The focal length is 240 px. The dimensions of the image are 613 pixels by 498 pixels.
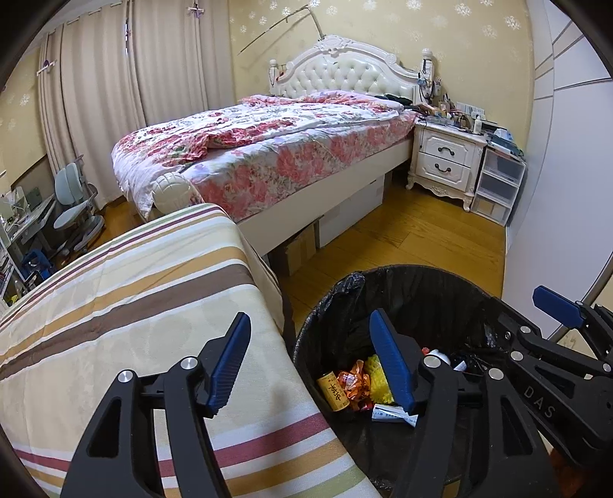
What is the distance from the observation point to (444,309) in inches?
10.97

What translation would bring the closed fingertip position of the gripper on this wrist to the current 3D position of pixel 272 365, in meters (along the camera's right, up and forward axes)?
(-0.024, -0.036, 0.011)

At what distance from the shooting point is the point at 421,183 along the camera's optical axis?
1.562m

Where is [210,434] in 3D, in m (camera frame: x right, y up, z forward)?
(-0.060, -0.106, 0.102)

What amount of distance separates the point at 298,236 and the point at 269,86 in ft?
8.319

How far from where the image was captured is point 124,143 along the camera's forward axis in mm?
1153

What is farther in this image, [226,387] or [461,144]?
[461,144]

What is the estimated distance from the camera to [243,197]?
0.633 m

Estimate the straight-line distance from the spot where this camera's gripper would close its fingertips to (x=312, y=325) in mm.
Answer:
117

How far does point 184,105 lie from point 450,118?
2.749m

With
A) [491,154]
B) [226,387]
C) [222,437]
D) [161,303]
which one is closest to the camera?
[226,387]

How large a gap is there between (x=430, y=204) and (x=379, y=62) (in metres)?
1.336

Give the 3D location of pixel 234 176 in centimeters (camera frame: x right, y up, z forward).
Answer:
(-20.0, 21.6, 57.8)

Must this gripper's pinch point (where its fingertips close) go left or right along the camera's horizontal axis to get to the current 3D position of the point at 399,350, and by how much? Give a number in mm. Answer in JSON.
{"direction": "right", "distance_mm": 35}

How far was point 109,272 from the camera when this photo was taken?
8.37 inches

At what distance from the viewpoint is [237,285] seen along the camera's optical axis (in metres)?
0.195

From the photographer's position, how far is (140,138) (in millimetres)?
1221

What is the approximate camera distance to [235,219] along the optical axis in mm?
647

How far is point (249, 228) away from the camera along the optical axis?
70.9 cm

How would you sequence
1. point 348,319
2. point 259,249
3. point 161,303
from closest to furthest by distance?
1. point 161,303
2. point 348,319
3. point 259,249

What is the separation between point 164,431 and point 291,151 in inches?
29.36

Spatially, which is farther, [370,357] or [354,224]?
[354,224]

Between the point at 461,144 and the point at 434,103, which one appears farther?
the point at 434,103

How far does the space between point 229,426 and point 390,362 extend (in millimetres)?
102

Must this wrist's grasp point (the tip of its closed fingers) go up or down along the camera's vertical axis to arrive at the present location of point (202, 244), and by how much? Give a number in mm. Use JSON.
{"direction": "up", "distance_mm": 50}

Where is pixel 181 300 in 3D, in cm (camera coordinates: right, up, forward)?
(-11.3, -3.8, 18.2)

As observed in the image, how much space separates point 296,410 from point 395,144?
58.35 inches
